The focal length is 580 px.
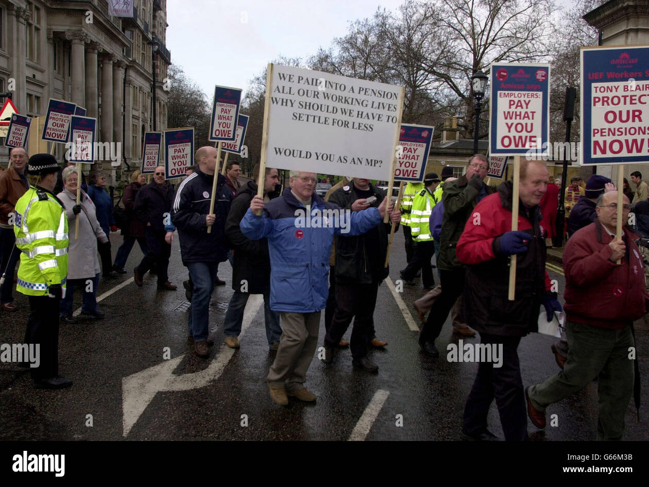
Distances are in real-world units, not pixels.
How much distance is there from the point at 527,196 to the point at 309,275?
1.76m

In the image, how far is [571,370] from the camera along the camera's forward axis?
4034 millimetres

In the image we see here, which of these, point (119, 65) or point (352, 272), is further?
point (119, 65)

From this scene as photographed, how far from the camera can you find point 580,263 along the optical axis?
3.87 meters

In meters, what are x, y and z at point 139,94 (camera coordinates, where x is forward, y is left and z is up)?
(69.98, 22.38, 18.06)

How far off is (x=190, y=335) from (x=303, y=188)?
8.92 feet

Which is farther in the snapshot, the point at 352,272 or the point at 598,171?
the point at 598,171

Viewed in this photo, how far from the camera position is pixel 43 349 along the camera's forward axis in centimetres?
491

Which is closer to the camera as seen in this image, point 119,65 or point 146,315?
point 146,315

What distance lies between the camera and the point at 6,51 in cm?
3297

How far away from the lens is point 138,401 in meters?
4.69

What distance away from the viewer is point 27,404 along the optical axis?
4613mm

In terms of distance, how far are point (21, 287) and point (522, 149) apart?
4.14 meters

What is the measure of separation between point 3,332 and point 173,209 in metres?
2.50

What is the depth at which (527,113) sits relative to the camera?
4248mm

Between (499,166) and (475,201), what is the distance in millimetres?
3471

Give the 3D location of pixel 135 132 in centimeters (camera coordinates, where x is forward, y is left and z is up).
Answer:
(6792, 2226, 1309)

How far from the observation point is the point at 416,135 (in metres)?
7.29

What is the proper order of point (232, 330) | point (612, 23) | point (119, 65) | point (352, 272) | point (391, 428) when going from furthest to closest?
point (119, 65) > point (612, 23) > point (232, 330) > point (352, 272) > point (391, 428)

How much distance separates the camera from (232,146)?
10314mm

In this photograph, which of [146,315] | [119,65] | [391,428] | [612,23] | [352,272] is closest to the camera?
[391,428]

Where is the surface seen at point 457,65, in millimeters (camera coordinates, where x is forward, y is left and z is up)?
(47195, -10802, 14511)
